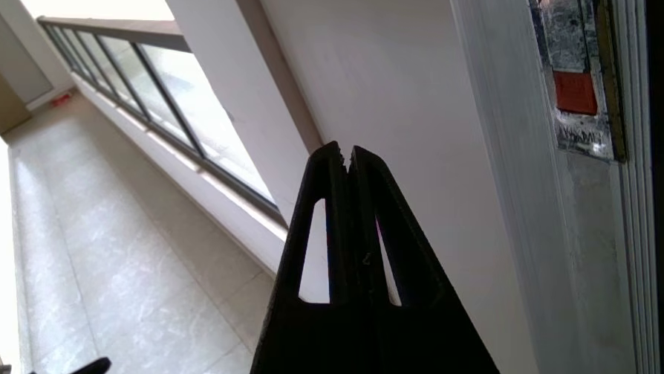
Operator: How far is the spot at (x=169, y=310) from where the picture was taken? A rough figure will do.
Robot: That's 90 in.
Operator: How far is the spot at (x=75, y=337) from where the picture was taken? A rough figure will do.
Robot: That's 93 in.
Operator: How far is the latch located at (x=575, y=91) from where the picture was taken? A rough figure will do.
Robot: That's 6 in.
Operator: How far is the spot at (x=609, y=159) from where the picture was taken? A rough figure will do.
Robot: That's 6 in.
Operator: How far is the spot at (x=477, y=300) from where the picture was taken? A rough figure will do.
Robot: That's 31 in.
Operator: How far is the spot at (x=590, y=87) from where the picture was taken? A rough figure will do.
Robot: That's 6 in.
